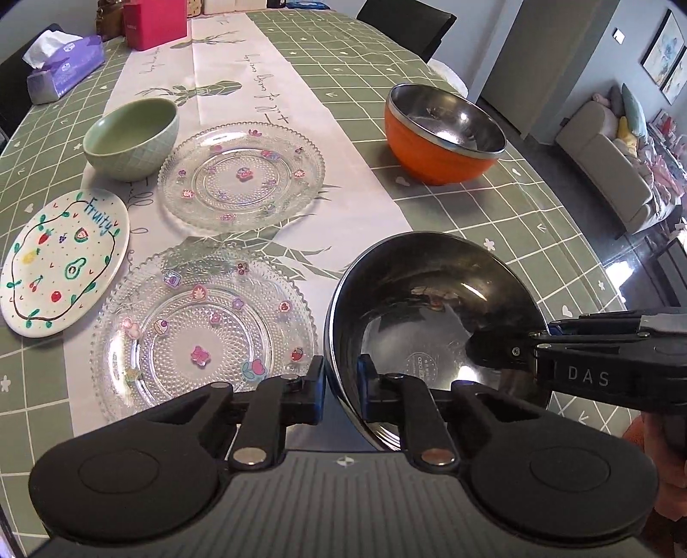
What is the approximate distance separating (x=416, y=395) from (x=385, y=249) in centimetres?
9.2

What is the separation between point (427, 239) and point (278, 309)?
0.10m

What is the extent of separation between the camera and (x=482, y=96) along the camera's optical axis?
7.611 feet

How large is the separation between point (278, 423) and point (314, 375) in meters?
0.04

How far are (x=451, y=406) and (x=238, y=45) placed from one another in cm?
65.6

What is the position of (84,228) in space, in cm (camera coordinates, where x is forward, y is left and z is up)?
(20.4, 22.3, 5.0)

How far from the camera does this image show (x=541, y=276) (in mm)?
278

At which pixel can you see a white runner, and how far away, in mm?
(275, 98), 351 mm

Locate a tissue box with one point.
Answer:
(65, 65)

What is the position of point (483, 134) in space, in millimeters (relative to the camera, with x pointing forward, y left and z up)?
(291, -148, 162)

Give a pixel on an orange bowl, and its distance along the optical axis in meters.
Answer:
(433, 158), 0.258 meters

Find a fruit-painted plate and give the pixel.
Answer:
[60,262]

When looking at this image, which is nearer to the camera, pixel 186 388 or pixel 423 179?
pixel 186 388

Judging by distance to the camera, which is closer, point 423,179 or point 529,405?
point 529,405

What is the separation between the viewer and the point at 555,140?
1.99 meters

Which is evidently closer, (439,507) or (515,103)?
(439,507)

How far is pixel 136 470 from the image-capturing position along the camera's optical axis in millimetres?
47

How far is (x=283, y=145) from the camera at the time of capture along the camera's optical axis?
0.30 metres

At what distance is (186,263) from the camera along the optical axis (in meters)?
0.21

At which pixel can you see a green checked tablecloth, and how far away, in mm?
[493,207], 315 mm

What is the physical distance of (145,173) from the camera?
231 mm

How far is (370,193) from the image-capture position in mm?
285

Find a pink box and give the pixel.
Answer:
[153,21]
